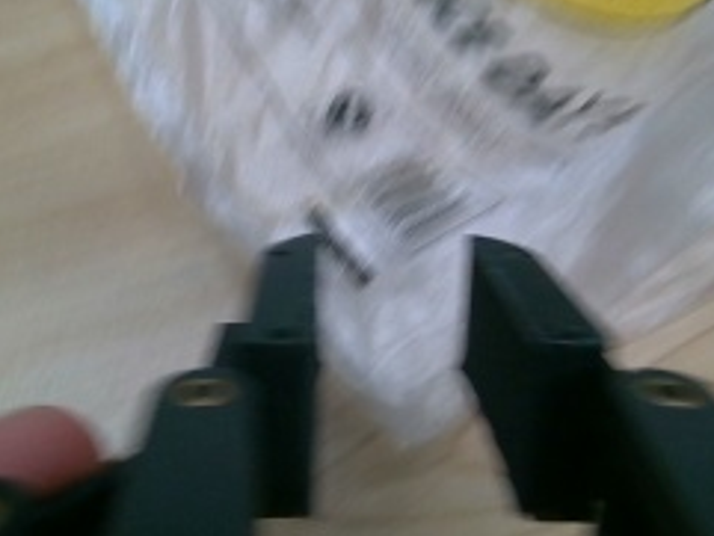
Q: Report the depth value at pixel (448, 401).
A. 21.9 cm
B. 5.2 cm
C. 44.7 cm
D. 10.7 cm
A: D.
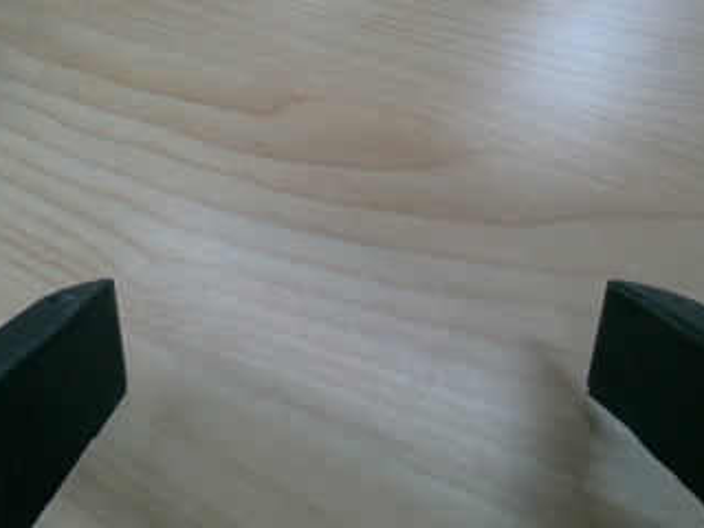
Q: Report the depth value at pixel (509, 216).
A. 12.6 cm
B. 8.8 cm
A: A.
